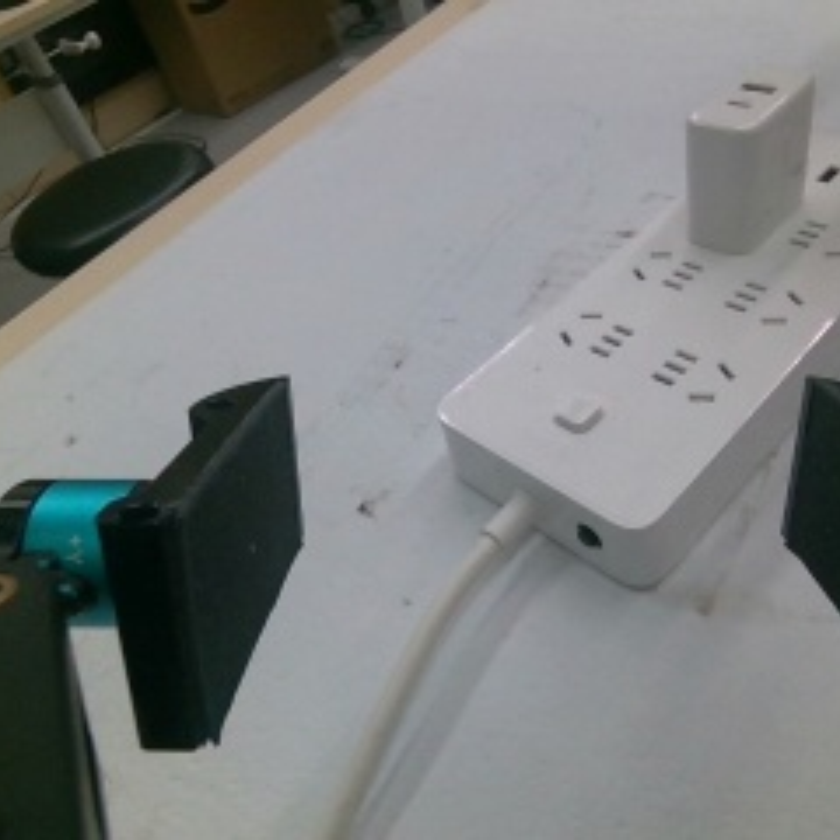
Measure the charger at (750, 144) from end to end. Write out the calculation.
Physical size ≈ 5.9 cm
Endpoints: (750, 78), (750, 250)
Apparent size = 250 - 78 = 172 px
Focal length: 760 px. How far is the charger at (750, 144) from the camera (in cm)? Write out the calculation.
Depth = focal length * physical size / apparent size = 760 * 5.9 / 172 = 26.1 cm
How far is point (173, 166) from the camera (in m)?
1.091
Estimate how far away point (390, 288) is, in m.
0.362
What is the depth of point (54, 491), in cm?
8.5
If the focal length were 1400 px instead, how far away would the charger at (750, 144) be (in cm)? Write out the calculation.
Depth = focal length * physical size / apparent size = 1400 * 5.9 / 172 = 48.0 cm
